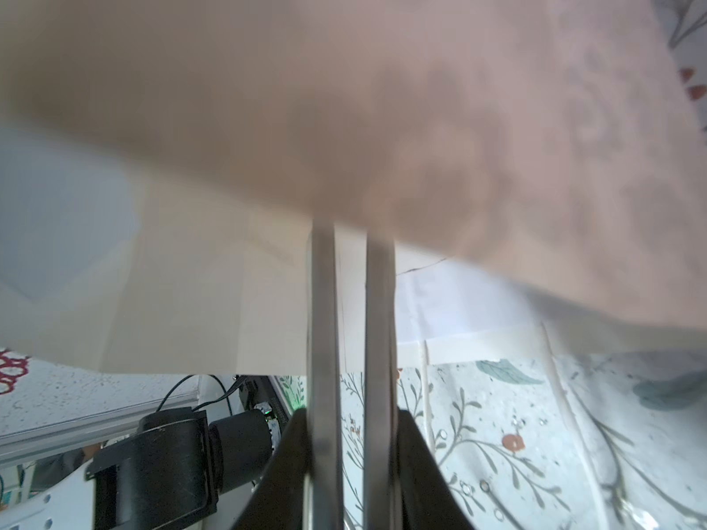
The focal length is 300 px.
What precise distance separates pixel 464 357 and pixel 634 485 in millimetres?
75

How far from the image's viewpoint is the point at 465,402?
16.6cm

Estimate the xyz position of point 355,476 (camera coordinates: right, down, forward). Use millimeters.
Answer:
(0, 50, 76)

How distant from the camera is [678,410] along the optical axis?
0.10 meters

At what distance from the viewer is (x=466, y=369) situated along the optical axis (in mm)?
166

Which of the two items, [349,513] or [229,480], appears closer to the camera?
[349,513]

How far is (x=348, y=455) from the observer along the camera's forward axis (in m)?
0.07

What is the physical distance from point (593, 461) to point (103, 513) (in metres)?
0.34

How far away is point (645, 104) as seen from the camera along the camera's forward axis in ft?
0.35

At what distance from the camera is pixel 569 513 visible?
129 millimetres

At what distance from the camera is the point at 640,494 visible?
112mm

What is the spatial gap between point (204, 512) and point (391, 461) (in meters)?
0.26

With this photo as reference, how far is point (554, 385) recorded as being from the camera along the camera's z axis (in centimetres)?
13.3

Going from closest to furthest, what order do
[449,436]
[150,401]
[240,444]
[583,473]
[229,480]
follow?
[583,473], [449,436], [229,480], [240,444], [150,401]

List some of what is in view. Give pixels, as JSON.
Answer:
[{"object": "paper", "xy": [346, 137]}]

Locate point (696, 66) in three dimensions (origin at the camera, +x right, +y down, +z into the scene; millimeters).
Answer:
(118, -64, 99)

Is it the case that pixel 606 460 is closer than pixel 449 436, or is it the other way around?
pixel 606 460
